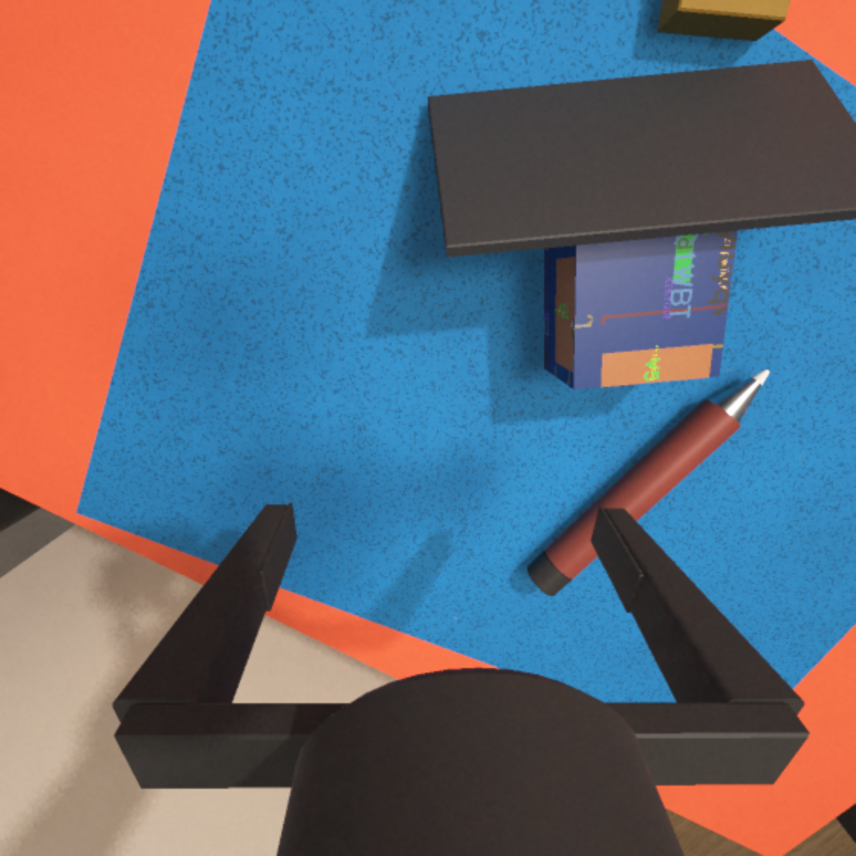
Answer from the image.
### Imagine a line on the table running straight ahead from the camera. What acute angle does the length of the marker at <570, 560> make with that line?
43°

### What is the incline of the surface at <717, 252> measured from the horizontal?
0°

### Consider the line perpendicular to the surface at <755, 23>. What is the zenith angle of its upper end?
88°

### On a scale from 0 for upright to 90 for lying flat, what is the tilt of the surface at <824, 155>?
49°

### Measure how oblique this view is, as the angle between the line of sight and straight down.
19°

